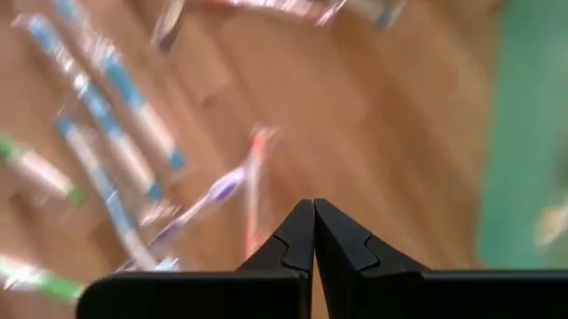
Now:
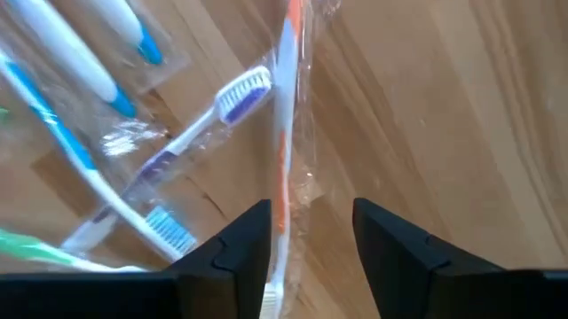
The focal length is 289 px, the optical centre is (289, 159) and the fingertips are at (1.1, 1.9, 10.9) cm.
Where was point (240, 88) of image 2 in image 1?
[224, 182]
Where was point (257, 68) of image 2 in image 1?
[235, 171]
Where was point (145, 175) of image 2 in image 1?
[163, 237]
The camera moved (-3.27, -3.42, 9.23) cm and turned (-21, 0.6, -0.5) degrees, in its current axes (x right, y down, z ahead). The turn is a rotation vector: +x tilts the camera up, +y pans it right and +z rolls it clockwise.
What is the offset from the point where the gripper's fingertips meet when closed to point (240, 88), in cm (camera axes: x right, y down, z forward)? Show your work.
In image 1: (224, 182)
Lens distortion: small
Without the rotation = (224, 182) rotated by (21, -0.6, 0.5) degrees = (218, 73)
Shift in x = 218 - 240 = -22 px
Pixels from centre = 218 - 289 = -71 px
Depth = (focal length * move right - pixels from centre * move ahead) / shift = (289 * (-3.27) - (-71) * 9.23) / (-22) = (-945.03 - (-655.33)) / (-22) = -289.7 / (-22) = 13.2 cm
Right of the camera = (x - centre x) * depth / focal length = (240 - 289) * 13.2 / 289 = -2.2 cm
Down from the camera = (y - centre y) * depth / focal length = (88 - 159) * 13.2 / 289 = -3.2 cm
Offset = (right, down, depth) - fingertips = (-2.2, -3.2, 13.2) - (1.1, 1.9, 10.9) = (-3.3, -5.1, 2.3) cm
Between the fingers? no
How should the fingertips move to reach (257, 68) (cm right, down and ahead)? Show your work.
In image 1: (235, 171)
Lens distortion: small
Without the rotation = (235, 171) rotated by (21, -0.6, 0.5) degrees = (229, 61)
Shift in x = 229 - 257 = -28 px
Pixels from centre = 229 - 289 = -60 px
Depth = (focal length * move right - pixels from centre * move ahead) / shift = (289 * (-3.27) - (-60) * 9.23) / (-28) = (-945.03 - (-553.8)) / (-28) = -391.23 / (-28) = 14.0 cm
Right of the camera = (x - centre x) * depth / focal length = (257 - 289) * 14.0 / 289 = -1.6 cm
Down from the camera = (y - centre y) * depth / focal length = (68 - 159) * 14.0 / 289 = -4.4 cm
Offset = (right, down, depth) - fingertips = (-1.6, -4.4, 14.0) - (1.1, 1.9, 10.9) = (-2.7, -6.3, 3.1) cm
Between the fingers? no
